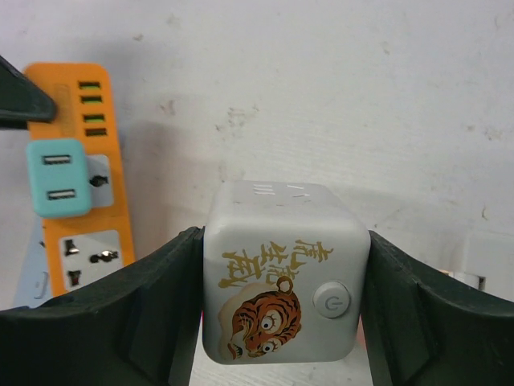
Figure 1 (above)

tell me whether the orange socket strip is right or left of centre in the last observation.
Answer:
left
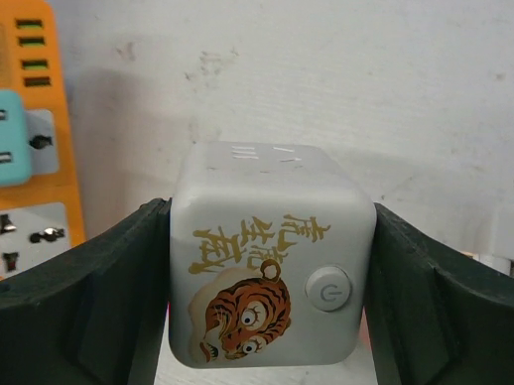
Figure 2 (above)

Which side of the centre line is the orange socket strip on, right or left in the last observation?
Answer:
left
